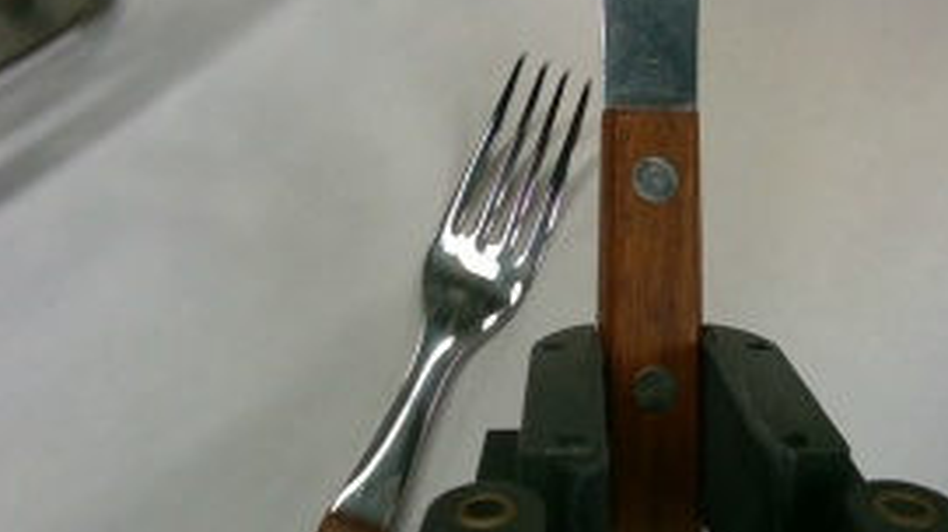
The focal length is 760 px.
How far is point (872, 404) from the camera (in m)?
0.178
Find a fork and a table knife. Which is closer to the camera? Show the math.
Fork: at (449, 320), depth ~ 16.6 cm
Table knife: at (652, 320), depth ~ 8.6 cm
Comparison: 8.6 < 16.6
Closer: table knife
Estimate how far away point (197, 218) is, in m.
0.166
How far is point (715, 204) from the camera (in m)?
0.187
